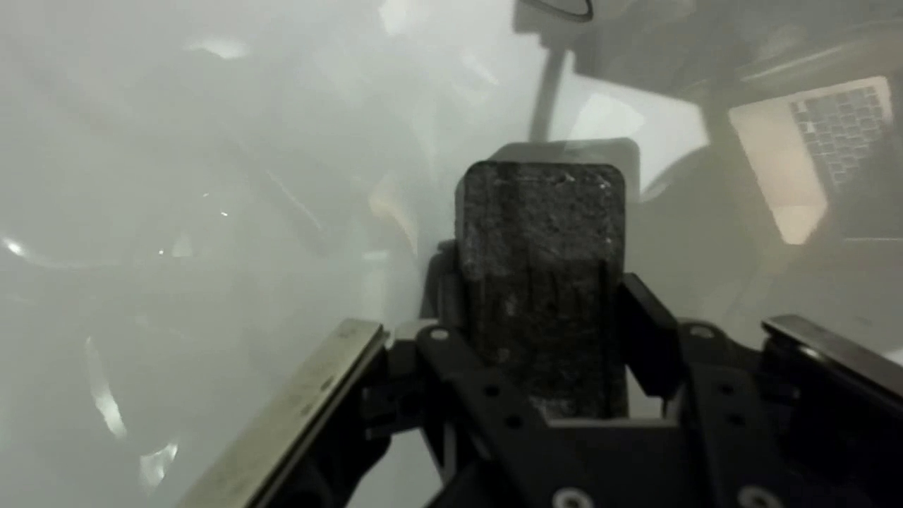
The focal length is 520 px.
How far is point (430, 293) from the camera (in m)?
0.188
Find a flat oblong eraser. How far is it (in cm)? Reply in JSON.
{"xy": [543, 212], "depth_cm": 16.4}
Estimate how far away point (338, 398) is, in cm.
9.9
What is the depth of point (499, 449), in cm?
8.0
